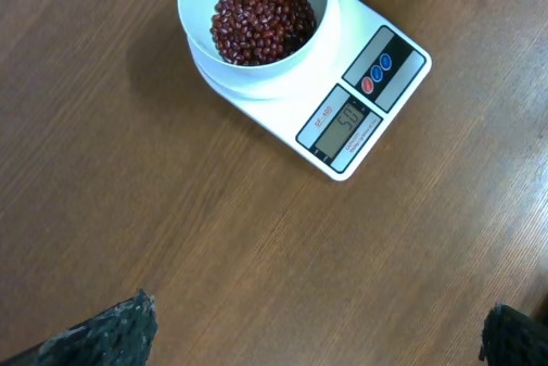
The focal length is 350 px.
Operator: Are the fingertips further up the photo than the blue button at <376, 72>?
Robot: No.
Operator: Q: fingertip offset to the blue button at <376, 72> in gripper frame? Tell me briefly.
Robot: 2 inches to the right, 1 inch up and 11 inches forward, relative to the hand.
